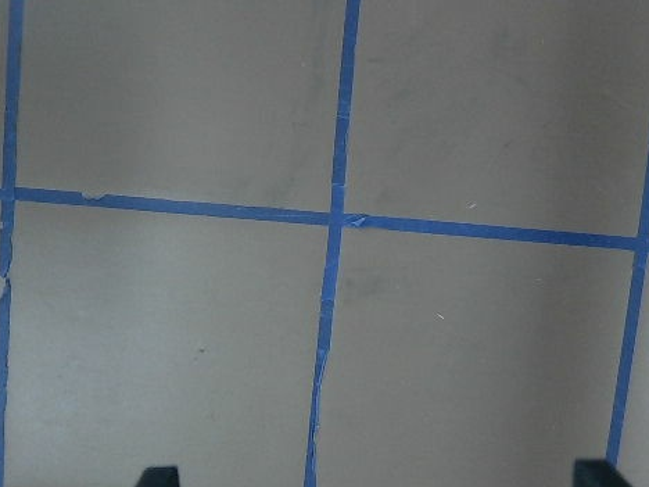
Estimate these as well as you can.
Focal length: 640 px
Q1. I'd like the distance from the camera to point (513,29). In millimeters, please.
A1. 476 millimeters

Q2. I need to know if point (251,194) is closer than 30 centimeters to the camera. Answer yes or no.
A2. no

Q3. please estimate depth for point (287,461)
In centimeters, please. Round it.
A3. 51 centimeters

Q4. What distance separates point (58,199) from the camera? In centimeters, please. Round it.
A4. 48 centimeters

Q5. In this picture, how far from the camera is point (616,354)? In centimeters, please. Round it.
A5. 50 centimeters

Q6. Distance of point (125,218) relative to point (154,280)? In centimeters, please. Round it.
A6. 5 centimeters

